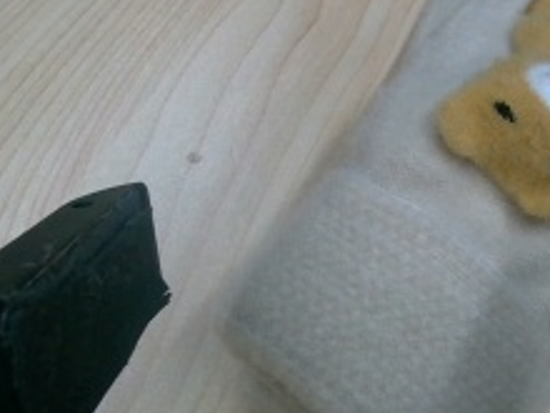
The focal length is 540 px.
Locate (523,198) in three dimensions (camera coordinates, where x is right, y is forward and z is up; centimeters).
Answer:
(5.9, 12.0, 0.2)

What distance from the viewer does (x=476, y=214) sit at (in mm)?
121

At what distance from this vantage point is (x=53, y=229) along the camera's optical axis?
8.3 cm

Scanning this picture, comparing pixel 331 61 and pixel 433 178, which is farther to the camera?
pixel 331 61

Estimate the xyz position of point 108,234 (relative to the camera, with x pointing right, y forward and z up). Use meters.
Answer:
(-0.023, 0.084, -0.004)

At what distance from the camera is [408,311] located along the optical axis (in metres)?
0.11

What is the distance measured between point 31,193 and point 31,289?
0.387ft

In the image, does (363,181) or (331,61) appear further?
(331,61)

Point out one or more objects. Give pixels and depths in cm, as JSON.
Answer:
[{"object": "glove", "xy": [486, 239], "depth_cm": 11.9}]

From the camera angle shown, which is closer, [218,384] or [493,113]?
[493,113]

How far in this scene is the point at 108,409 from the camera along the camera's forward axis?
0.15 metres

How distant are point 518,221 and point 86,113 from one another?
13.8 centimetres

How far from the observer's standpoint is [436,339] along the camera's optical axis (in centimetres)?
11.1

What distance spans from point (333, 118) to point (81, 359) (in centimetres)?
12.7

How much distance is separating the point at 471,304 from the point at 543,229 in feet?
0.10

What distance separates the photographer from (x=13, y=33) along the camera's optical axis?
20.2 centimetres

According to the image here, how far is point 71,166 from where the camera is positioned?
7.08 inches

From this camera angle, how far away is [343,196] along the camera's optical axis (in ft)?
0.41
